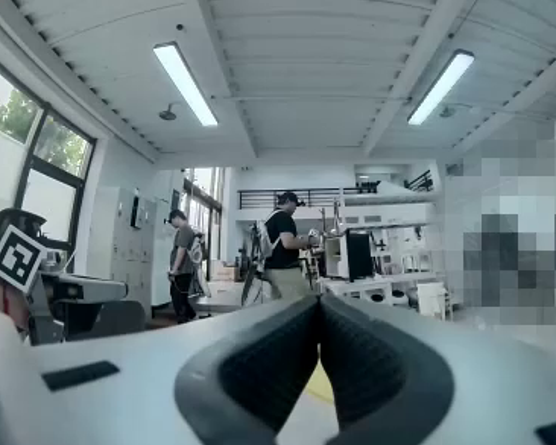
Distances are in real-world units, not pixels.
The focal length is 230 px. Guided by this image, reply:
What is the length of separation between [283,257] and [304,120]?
1946 mm

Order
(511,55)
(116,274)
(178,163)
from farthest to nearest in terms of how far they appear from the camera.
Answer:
1. (178,163)
2. (116,274)
3. (511,55)

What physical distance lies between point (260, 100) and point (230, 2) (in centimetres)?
130.3

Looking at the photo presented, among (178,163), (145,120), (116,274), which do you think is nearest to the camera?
(116,274)

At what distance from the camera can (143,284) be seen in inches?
123.30

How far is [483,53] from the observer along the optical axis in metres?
1.36

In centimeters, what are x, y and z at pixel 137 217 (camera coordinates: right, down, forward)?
(-193.9, -1.6, 302.6)

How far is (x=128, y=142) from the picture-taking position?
3.16 meters

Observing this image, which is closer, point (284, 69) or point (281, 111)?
point (284, 69)

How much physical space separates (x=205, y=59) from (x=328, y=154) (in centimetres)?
249.9

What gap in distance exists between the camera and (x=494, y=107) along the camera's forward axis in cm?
204.7

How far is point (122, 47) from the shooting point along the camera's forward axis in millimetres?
1674

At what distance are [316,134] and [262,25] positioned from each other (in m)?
2.01

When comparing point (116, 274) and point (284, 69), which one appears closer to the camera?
point (284, 69)

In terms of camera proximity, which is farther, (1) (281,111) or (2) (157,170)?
(2) (157,170)

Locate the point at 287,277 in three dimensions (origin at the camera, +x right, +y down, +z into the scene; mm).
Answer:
(86, 515, 2168)

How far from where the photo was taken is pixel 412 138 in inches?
129.16

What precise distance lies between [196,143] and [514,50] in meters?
4.58

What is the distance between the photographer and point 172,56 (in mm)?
1485

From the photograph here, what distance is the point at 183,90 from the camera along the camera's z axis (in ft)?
6.21

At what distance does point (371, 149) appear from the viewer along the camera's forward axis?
3354mm

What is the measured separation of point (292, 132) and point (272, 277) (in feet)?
7.26

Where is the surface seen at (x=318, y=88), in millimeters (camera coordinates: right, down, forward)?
(427, -1527, 2312)
